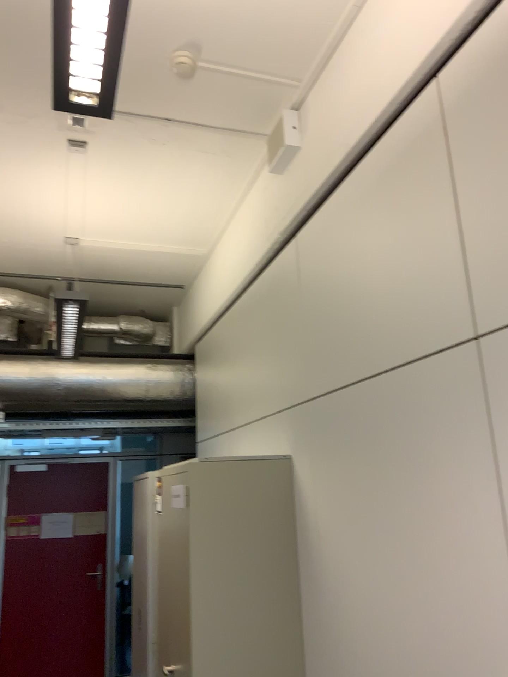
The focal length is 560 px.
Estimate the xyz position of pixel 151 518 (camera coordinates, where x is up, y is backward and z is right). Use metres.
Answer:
(-1.25, -3.77, -0.68)

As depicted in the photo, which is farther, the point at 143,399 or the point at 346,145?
the point at 143,399

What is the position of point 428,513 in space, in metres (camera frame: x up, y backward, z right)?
(-0.55, -1.71, 0.53)

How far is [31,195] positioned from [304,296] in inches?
73.7

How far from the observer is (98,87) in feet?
4.33

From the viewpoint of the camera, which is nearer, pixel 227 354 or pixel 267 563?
pixel 267 563

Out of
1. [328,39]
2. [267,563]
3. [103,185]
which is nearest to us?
[328,39]

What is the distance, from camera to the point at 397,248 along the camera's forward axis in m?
1.96

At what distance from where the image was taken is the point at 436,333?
1.72 meters

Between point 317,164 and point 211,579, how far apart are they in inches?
75.0

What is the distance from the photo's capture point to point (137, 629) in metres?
4.18

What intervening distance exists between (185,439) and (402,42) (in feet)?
12.4

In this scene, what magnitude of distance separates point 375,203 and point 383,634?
1.52 m

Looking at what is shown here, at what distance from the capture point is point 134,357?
4727 mm

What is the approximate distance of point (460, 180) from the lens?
1627 mm

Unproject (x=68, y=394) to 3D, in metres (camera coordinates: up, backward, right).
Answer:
(-0.52, -4.65, -1.52)

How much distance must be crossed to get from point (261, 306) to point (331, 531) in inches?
55.0

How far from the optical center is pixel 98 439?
185 inches

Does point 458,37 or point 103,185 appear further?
point 103,185

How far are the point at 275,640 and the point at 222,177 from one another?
244 cm

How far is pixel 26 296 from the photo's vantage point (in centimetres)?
472

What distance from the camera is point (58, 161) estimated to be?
3.09 meters

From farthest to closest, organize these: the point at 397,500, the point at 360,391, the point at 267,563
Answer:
the point at 267,563, the point at 360,391, the point at 397,500
